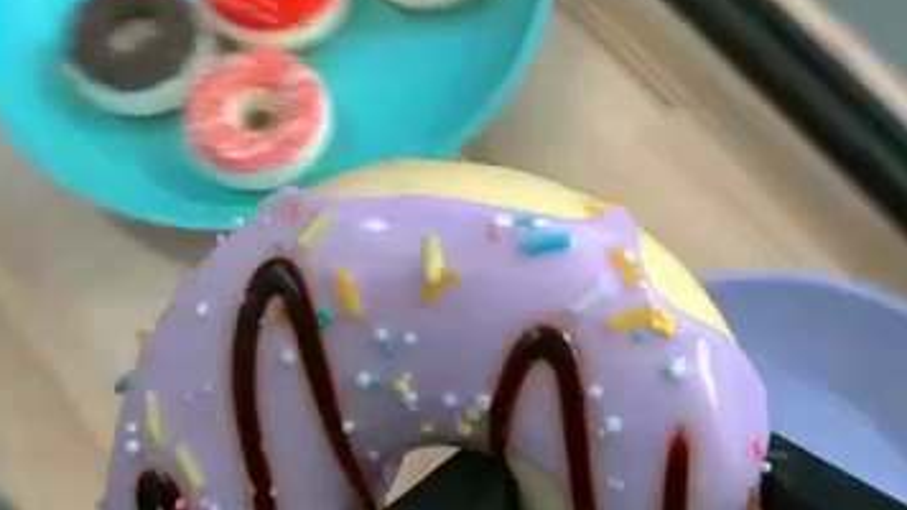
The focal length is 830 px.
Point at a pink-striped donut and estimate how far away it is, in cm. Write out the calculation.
Pixel: (256, 105)
Edge pixels: (206, 173), (309, 70)
Span in pixels = sqrt((309 - 206)^2 + (173 - 70)^2) = 146 px
Physical span ≈ 4.9 cm
Distance = focal length * physical span / span in pixels = 830 * 4.9 / 146 = 27.9 cm
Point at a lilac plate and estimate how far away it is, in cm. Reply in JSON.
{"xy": [895, 396], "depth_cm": 25.7}
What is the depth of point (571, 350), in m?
0.094
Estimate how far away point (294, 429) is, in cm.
10.1
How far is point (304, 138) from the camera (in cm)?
27.3
